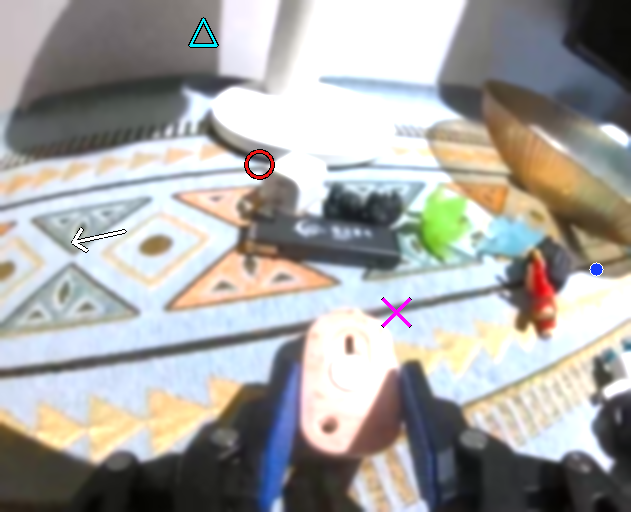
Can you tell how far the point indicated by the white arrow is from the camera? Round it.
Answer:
17 cm.
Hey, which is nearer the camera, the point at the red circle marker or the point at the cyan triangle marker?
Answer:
The point at the red circle marker.
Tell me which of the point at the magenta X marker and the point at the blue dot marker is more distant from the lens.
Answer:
The point at the blue dot marker.
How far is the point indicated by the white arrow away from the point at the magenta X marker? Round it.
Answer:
18 cm.
